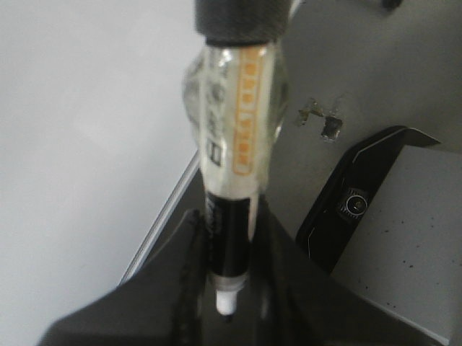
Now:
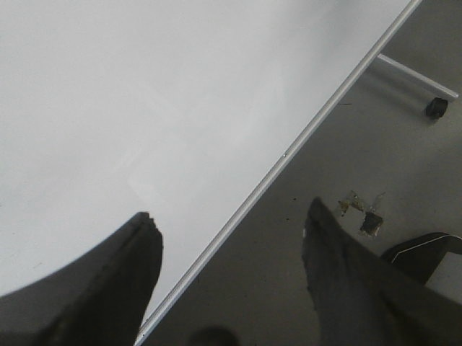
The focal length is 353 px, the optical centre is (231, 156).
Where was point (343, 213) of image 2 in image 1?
[304, 122]
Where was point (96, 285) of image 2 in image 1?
on the gripper
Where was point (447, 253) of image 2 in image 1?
[405, 146]
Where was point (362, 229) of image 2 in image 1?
[323, 134]
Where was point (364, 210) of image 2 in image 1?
[324, 116]
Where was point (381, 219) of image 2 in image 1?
[341, 121]
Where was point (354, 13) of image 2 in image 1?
out of view
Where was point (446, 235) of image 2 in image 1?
[403, 128]
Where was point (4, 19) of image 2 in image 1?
out of view
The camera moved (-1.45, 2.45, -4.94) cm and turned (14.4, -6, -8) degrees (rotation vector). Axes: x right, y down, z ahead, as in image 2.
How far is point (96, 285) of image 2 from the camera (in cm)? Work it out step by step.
In image 1: it moves with the camera, so can't triangulate
Depth by eye ≈ 7.7 cm
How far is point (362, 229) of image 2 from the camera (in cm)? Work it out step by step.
In image 1: (323, 134)
Lens distortion: small
Corrected for the turn = (323, 134) rotated by (-14.4, 6, 8) degrees = (362, 241)
Parallax in y = 241 − 229 = 12 px
Pixels from centre = 241 − 156 = 85 px
Depth = (focal length × move down − pixels from centre × move ahead) ÷ parallax = (353 × 2.45 − 85 × (-4.94)) ÷ 12 = (864.85 − (-419.9)) ÷ 12 = 1284.75 ÷ 12 = 107.1 cm
